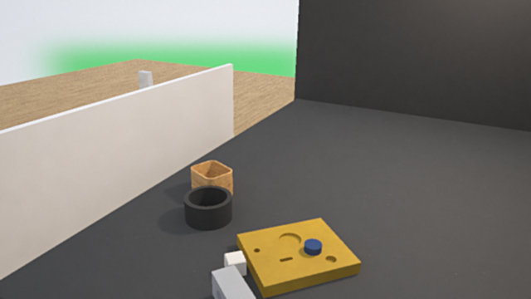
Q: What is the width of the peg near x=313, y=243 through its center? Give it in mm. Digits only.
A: 30
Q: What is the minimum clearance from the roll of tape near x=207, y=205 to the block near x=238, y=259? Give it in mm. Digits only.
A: 111
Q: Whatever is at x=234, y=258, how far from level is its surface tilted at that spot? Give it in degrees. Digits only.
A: 1
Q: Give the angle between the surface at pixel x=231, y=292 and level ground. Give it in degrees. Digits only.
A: 0
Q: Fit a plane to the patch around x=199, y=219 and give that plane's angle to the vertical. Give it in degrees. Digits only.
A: 0
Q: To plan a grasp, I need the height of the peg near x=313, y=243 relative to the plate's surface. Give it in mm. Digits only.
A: 13
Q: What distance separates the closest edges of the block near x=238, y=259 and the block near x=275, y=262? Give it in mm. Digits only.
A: 8
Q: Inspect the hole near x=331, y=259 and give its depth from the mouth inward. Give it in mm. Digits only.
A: 7
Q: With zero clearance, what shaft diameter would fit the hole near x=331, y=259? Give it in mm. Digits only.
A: 18
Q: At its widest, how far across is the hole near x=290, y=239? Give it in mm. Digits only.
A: 40
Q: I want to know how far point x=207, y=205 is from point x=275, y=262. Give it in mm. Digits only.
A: 243
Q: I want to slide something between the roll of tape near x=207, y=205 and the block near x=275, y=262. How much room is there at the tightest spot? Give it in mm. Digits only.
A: 60
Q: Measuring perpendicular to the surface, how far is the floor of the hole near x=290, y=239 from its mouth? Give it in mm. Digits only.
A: 6
